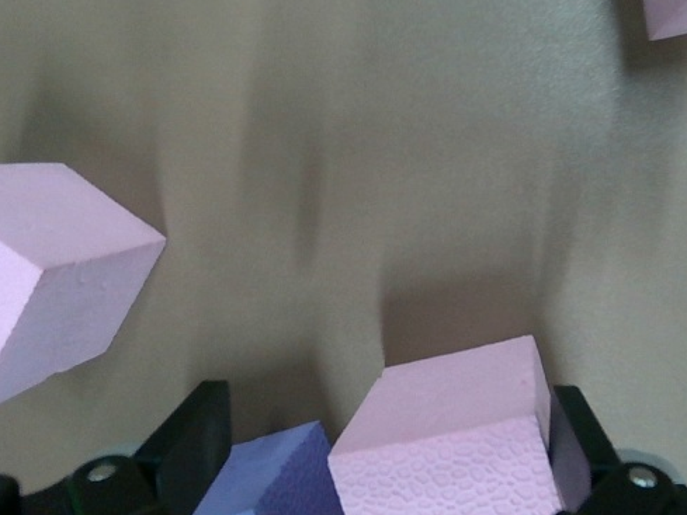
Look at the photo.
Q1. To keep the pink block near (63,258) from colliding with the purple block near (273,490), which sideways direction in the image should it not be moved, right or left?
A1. right

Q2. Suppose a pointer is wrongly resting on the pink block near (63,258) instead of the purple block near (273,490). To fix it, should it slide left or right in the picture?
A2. right

